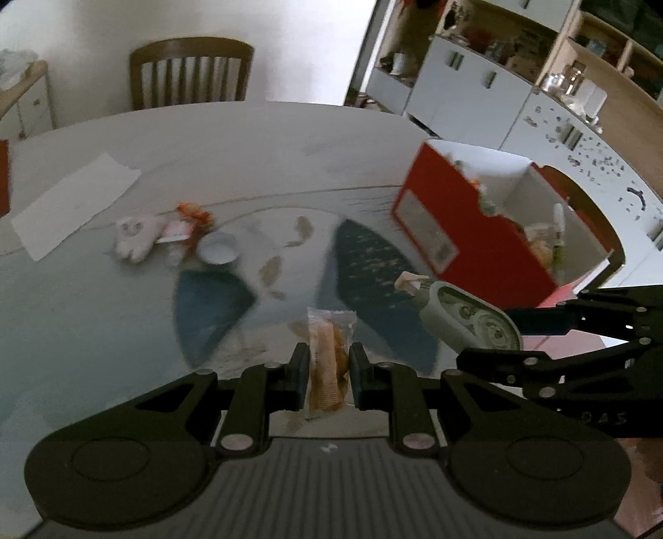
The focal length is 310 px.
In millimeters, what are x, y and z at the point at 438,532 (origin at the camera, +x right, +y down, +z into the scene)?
(17, 40, 34)

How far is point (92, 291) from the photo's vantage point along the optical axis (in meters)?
0.216

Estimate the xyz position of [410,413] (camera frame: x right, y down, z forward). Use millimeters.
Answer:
(21, 34, 71)

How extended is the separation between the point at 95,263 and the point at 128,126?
0.964 feet

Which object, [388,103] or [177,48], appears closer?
[177,48]

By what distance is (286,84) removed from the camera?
3.701ft

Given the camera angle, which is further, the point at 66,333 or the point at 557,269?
the point at 557,269

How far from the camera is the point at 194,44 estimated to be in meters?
0.777

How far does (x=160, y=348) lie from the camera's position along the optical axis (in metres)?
0.208

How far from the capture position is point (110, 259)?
0.791 ft

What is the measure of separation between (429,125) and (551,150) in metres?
1.097

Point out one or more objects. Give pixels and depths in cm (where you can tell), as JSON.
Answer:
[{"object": "table", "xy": [103, 314], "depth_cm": 20.8}, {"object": "small round tin", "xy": [218, 247], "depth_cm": 27.1}, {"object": "red box", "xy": [464, 232], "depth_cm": 28.6}, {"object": "white plush toy", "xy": [134, 234], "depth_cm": 23.9}, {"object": "clear snack packet", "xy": [330, 352]}]

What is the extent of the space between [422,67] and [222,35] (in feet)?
6.397

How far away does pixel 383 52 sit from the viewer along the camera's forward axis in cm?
247.0

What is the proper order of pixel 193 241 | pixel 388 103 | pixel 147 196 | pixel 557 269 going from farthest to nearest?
pixel 388 103, pixel 557 269, pixel 147 196, pixel 193 241

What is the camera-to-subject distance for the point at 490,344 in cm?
16.4

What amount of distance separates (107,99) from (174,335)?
1.140 m

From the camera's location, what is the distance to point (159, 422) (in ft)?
0.199
